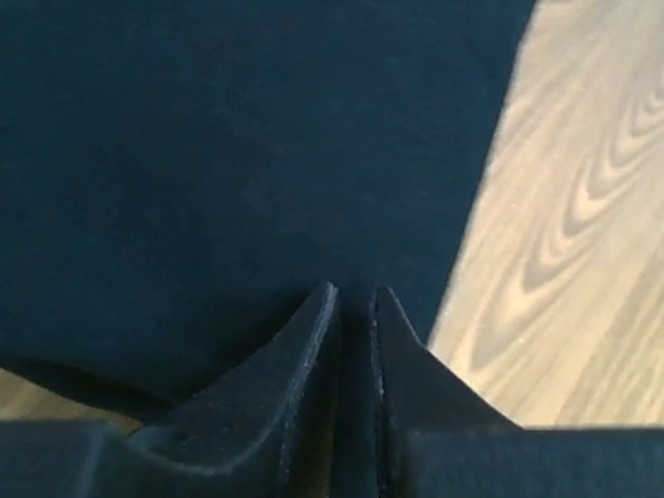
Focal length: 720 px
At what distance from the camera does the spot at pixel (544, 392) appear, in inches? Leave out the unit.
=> 9.8
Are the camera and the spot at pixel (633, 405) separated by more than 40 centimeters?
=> No.
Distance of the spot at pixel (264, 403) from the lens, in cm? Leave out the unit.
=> 8.9
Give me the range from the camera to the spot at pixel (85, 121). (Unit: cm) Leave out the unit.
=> 16.1
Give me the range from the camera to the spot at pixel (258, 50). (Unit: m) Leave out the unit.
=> 0.184
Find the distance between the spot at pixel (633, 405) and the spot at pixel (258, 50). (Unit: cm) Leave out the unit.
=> 20.0
